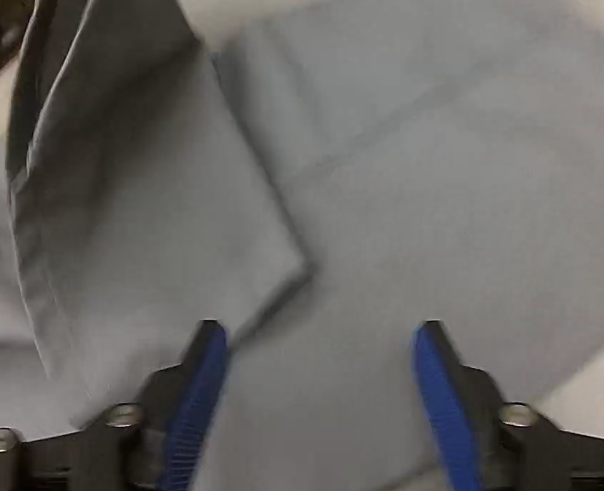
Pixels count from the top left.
The camera's distance to the surface at (504, 21) comes out to 0.189 metres.
Looking at the surface at (325, 27) and the surface at (532, 1), the one further back is the surface at (325, 27).
Measured from the camera, the closer of the surface at (406, 119) and the surface at (497, 168) is the surface at (497, 168).
Between the surface at (534, 282) and the surface at (601, 82), the lens is nearest to the surface at (534, 282).
